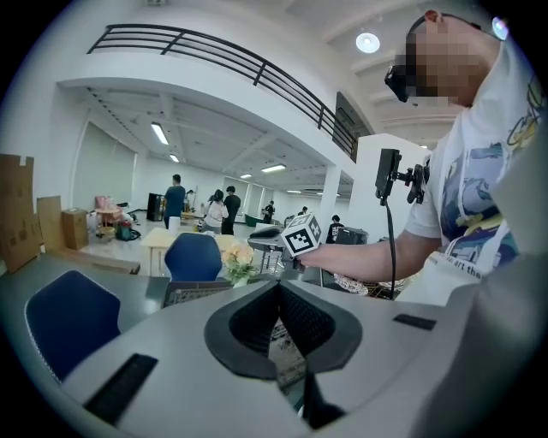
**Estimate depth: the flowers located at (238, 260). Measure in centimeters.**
46.2 cm

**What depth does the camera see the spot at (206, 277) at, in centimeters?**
89.0 cm

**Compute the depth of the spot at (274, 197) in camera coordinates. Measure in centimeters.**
593.1 cm

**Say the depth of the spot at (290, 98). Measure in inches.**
73.3 in

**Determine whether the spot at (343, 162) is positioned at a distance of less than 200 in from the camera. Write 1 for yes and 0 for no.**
1

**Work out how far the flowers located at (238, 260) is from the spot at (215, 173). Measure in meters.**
6.112 m

